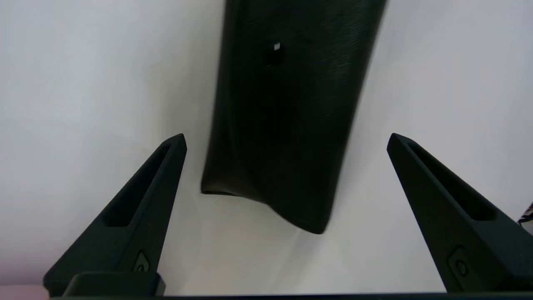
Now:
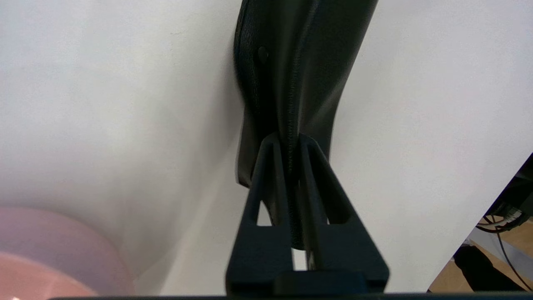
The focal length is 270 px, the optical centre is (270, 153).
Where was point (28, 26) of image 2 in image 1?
out of view
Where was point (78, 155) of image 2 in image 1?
[55, 217]
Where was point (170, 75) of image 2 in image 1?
[148, 118]
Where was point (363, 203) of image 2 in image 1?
[382, 226]
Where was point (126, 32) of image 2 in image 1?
[88, 76]
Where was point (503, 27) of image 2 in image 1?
out of view
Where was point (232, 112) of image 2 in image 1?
hidden
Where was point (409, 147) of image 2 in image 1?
hidden
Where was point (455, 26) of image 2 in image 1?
[483, 20]
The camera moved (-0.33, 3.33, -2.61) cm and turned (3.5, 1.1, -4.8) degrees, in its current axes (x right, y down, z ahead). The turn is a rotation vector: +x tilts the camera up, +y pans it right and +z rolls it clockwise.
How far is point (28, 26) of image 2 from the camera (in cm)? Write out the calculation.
Same point in image 1: out of view, so can't triangulate
Estimated depth ≈ 14.4 cm
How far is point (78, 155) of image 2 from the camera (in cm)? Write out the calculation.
Same point in image 1: (55, 217)
Lens distortion: small
Corrected for the turn = (55, 217) rotated by (-3.5, -1.1, 4.8) degrees = (38, 217)
Shift in y = 217 − 155 = 62 px
Pixels from centre = 217 − 153 = 64 px
Depth = (focal length × move down − pixels from centre × move ahead) / shift = (270 × 3.33 − 64 × (-2.61)) / 62 = (899.1 − (-167.04)) / 62 = 1066.14 / 62 = 17.2 cm
